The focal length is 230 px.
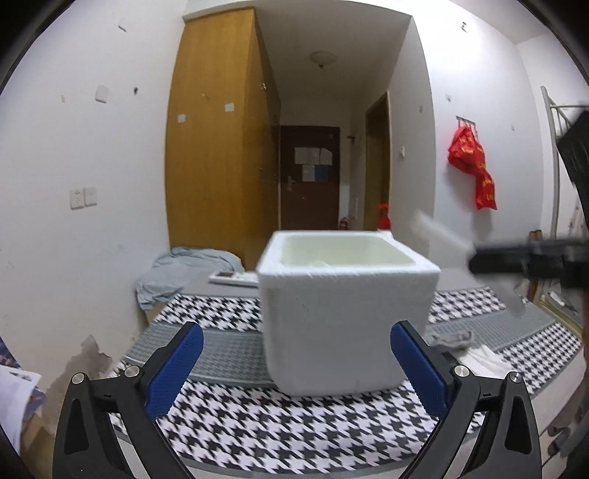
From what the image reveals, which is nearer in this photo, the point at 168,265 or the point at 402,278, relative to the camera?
the point at 402,278

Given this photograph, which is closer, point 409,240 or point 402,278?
point 402,278

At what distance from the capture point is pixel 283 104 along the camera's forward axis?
11.007 feet

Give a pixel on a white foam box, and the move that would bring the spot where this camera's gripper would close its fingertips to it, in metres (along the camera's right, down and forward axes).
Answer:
(346, 313), offset (0.045, 0.016, 0.065)

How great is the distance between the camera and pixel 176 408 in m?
0.197

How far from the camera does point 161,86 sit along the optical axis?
1023mm

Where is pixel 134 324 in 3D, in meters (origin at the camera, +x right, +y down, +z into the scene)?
(-0.945, 0.397, 1.032)

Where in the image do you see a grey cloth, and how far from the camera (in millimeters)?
[451,337], 289 millimeters

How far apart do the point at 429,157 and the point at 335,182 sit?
8.473 ft

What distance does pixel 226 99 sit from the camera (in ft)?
3.906

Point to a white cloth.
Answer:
[482,359]

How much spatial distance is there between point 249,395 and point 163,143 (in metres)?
1.647

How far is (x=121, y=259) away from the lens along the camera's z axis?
0.962 metres

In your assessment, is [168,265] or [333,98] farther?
[333,98]

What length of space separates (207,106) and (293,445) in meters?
1.695

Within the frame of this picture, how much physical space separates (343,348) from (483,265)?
15.1cm

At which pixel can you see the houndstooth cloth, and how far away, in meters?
[258, 427], 0.189 meters

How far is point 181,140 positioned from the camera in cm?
127.3

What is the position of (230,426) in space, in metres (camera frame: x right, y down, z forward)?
(-0.071, 0.184, 0.187)

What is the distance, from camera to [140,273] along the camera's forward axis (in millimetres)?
1138

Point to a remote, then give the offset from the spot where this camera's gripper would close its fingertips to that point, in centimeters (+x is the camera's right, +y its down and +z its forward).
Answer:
(234, 278), offset (-15.1, 1.9, 40.8)

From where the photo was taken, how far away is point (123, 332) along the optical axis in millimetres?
923
